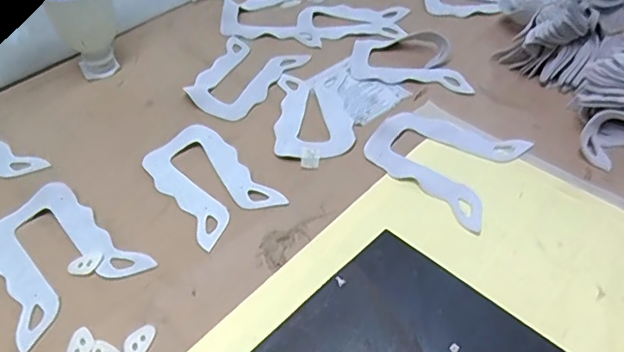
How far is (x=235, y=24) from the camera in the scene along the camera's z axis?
2.025 feet

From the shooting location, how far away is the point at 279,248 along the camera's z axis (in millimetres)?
410

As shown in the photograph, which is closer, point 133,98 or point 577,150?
point 577,150

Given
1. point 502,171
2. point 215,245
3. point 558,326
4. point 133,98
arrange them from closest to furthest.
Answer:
point 558,326, point 215,245, point 502,171, point 133,98

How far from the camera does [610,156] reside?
46.2 cm

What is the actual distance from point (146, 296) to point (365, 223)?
0.590 feet

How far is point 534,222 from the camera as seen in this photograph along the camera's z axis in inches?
16.27

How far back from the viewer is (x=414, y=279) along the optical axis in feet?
1.19

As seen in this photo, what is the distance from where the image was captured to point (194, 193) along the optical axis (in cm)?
44.8

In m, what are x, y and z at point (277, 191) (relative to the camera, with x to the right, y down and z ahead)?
(-0.028, 0.012, 0.442)

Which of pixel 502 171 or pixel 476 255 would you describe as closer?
pixel 476 255

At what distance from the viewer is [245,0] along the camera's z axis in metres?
0.65

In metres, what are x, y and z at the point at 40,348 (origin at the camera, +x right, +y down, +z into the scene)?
(-0.183, 0.116, 0.360)

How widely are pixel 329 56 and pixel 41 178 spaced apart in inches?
12.01

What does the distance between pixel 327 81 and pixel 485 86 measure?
0.16 meters

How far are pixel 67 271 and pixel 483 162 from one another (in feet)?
1.14

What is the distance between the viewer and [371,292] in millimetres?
355

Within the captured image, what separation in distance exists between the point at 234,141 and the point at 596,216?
0.31 meters

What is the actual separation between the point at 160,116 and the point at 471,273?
1.042ft

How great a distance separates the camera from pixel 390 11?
62.0cm

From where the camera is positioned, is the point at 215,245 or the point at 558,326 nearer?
the point at 558,326

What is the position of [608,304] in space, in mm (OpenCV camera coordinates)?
(206, 89, 370)

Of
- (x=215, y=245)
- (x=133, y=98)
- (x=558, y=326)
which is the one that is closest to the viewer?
(x=558, y=326)
